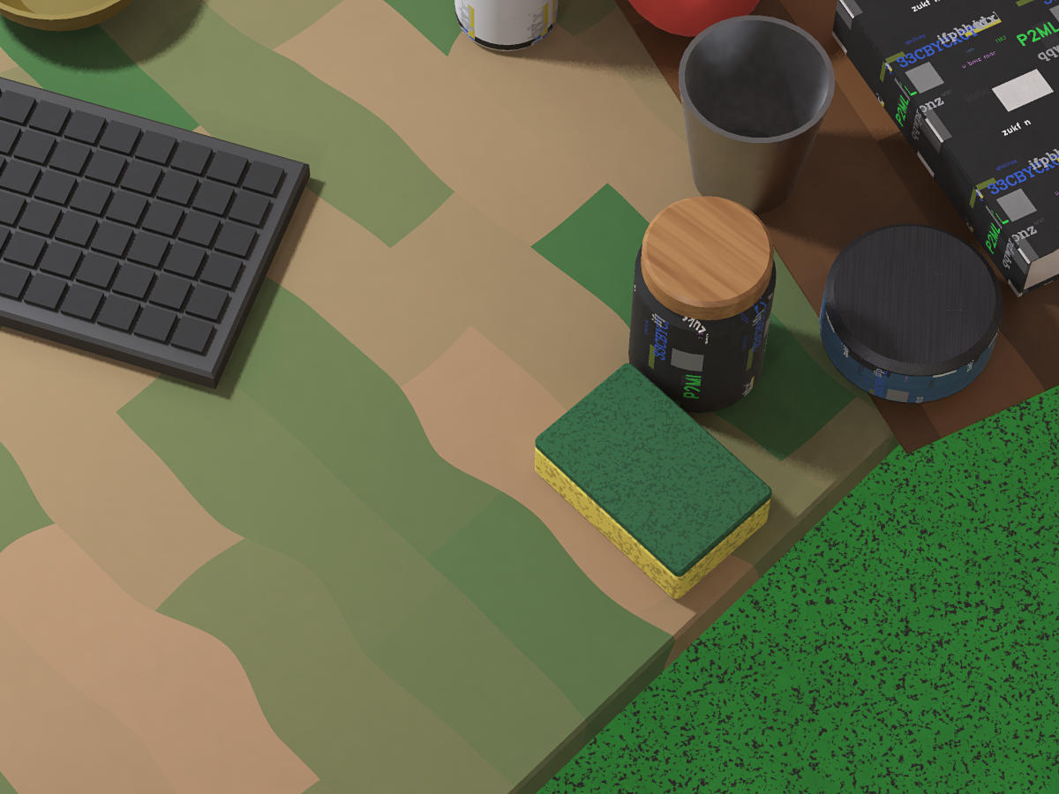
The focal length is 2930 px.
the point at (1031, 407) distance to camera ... 2.4 m
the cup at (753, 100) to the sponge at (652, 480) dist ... 0.2 m
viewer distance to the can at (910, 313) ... 1.4 m
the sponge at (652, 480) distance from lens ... 1.4 m
